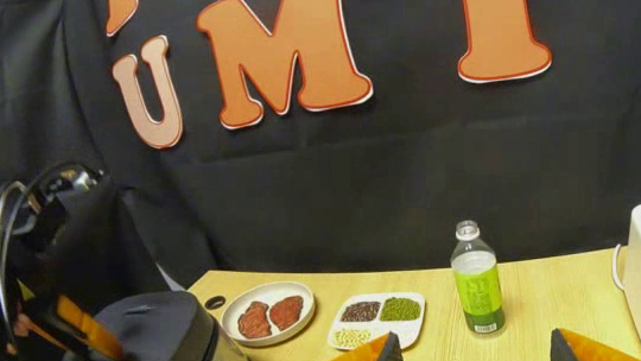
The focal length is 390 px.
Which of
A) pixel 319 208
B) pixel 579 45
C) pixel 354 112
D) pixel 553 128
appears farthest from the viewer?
pixel 319 208

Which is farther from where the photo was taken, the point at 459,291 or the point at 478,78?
the point at 478,78

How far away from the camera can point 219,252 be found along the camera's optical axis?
1004 mm

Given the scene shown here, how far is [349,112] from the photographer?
684 mm

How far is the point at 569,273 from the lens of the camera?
1.715ft

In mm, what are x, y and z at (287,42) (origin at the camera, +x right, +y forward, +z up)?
(-78, 676, 286)

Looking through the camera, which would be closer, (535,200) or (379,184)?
(535,200)

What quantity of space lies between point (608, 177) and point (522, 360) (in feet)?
1.298

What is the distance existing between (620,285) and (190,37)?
3.242 feet

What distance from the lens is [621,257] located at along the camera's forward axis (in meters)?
0.492

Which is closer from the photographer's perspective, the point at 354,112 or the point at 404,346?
the point at 404,346

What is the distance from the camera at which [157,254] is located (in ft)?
3.734

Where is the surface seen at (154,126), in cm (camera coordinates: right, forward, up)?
(-44.4, 91.2, 14.4)

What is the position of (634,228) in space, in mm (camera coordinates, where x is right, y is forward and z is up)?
(403, 369, -80)

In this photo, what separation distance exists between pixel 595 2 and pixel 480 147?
0.353m

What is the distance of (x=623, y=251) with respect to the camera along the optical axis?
501mm

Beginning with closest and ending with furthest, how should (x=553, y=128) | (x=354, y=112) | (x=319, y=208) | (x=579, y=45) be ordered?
(x=579, y=45) → (x=553, y=128) → (x=354, y=112) → (x=319, y=208)

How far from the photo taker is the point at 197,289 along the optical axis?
918 mm

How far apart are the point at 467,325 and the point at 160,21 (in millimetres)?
949

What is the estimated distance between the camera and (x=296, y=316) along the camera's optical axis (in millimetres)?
667

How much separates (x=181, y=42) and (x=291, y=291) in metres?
0.646

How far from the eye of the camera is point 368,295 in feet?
2.183

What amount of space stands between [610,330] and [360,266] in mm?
539
